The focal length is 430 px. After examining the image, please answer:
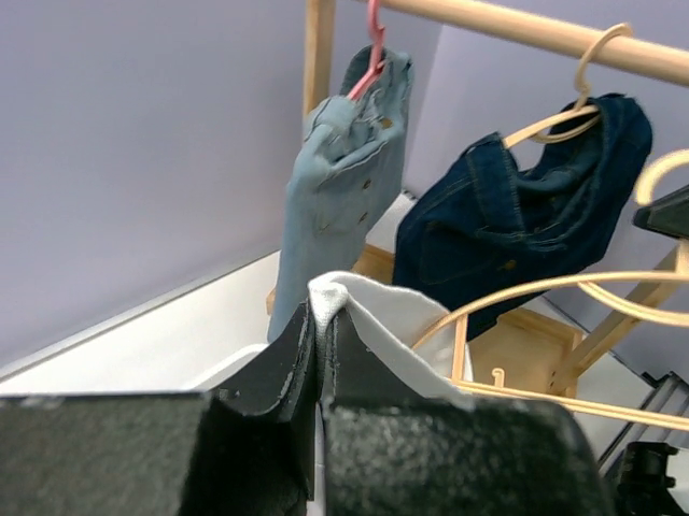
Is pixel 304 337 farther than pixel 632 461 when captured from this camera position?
No

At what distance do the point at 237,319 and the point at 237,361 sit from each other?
257 mm

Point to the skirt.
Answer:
(398,323)

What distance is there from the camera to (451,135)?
3.280ft

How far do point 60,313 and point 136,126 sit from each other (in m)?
0.37

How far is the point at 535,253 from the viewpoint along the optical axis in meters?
0.45

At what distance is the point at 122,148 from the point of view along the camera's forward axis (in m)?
0.63

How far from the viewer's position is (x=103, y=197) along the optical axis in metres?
0.66

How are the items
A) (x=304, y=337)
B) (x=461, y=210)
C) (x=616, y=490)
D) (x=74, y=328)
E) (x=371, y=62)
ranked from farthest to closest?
(x=74, y=328), (x=616, y=490), (x=371, y=62), (x=461, y=210), (x=304, y=337)

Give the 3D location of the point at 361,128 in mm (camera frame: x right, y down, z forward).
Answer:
(24, -168, 530)

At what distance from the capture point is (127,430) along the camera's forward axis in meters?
0.03

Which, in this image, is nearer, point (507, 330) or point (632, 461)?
point (632, 461)

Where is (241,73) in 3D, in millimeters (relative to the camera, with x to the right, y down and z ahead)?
(-163, -306, 681)

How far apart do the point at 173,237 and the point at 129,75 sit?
311 mm

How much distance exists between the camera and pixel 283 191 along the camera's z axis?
3.034ft

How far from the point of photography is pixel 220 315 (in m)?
0.83

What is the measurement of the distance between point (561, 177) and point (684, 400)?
0.63m

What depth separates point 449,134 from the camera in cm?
100.4
